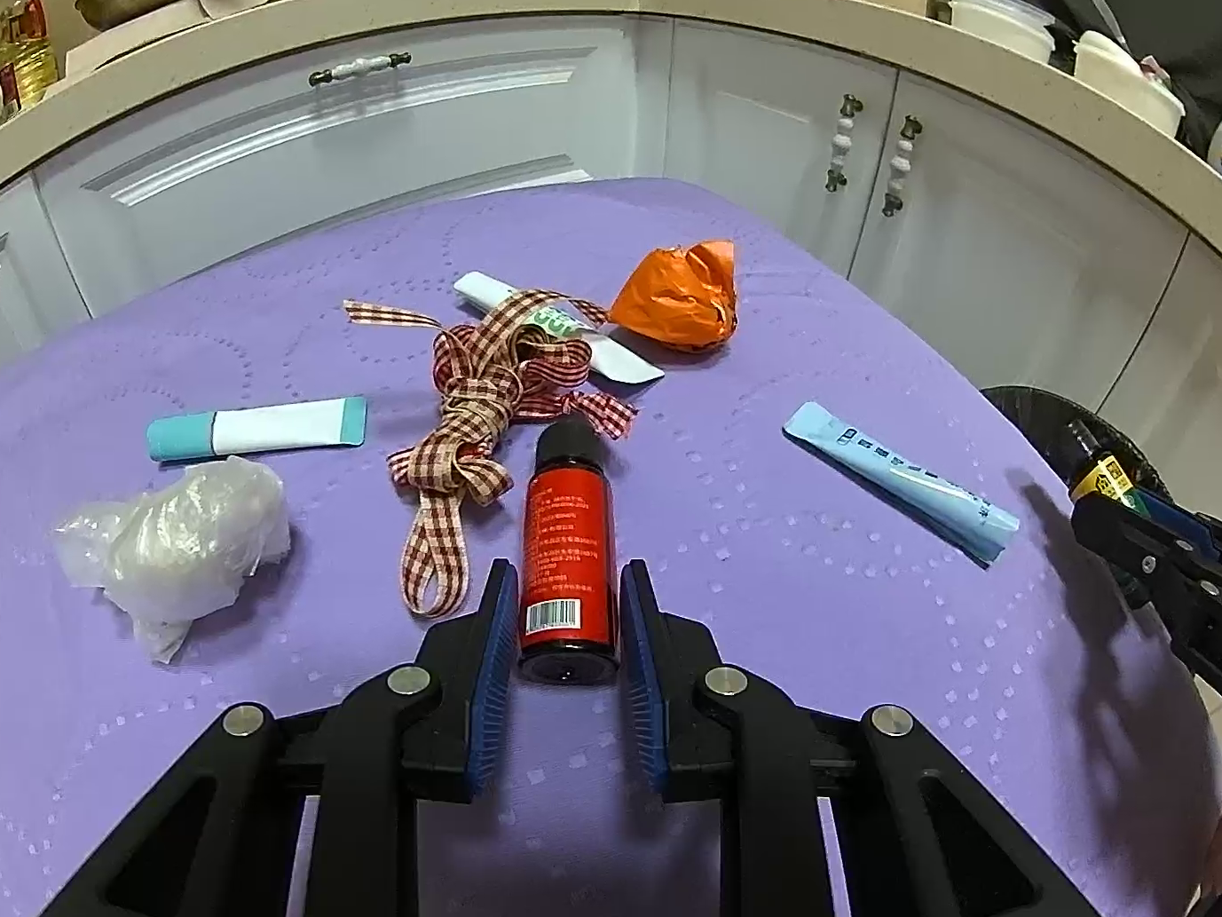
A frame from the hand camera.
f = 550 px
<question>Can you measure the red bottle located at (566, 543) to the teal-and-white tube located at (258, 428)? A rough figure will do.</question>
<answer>Around 12 centimetres</answer>
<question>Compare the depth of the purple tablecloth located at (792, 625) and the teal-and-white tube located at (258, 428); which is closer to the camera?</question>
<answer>The purple tablecloth</answer>
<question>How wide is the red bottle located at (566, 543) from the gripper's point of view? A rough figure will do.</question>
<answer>Around 2 centimetres</answer>
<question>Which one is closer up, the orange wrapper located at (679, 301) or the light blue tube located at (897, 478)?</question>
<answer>The light blue tube</answer>
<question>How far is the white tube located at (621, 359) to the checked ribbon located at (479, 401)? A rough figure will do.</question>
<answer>Around 6 centimetres</answer>
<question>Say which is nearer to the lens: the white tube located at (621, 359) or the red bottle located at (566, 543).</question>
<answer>The red bottle</answer>
